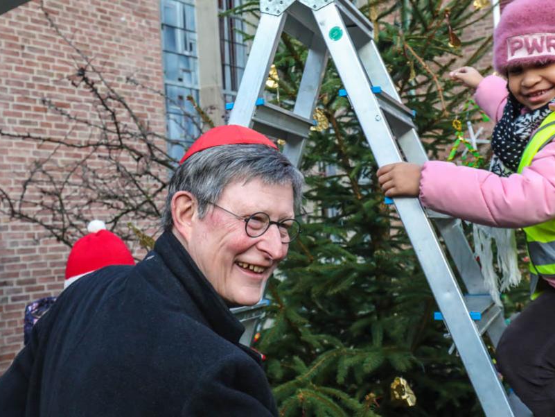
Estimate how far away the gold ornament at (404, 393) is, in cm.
281.2
